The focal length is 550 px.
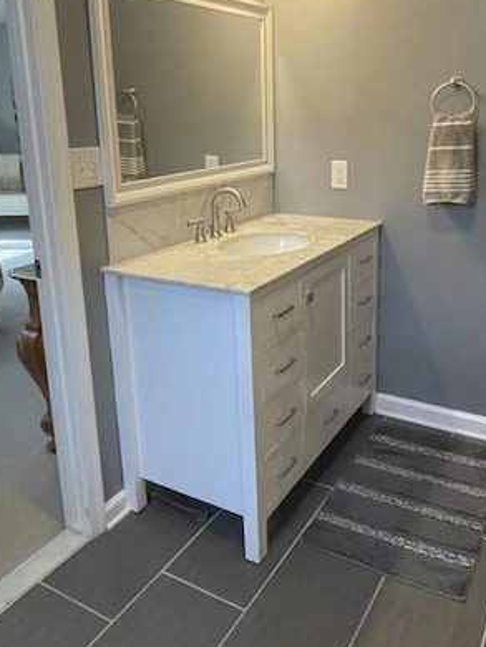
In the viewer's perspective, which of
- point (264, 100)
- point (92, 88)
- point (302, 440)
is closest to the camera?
point (92, 88)

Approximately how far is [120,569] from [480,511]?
1.20 m

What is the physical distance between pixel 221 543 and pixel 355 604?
471 mm

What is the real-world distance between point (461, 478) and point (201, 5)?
2.03 m

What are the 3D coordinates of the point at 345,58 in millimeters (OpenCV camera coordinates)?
(431, -1112, 2135)

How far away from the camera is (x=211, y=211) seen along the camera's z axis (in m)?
2.20

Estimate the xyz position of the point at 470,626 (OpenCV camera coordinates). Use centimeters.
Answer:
(63, 80, 163)

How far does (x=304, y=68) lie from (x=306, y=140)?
307 millimetres

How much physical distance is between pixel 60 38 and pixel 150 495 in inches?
62.6

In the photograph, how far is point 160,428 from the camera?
1969mm

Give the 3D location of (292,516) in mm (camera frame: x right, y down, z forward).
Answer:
(182, 636, 2042)

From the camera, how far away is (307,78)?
2.25 m

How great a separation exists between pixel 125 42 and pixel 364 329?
1.43m

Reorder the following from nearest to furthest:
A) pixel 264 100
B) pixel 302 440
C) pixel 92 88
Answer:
pixel 92 88 < pixel 302 440 < pixel 264 100

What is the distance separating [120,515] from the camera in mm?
2105

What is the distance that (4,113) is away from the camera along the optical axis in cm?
701

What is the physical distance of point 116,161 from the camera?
1.75m

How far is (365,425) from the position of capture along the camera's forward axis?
2522mm

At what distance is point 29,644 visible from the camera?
168 centimetres

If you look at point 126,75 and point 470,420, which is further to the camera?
point 470,420

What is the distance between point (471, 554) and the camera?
1842 millimetres

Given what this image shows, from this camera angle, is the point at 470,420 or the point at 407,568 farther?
the point at 470,420

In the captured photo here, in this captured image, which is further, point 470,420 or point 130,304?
point 470,420
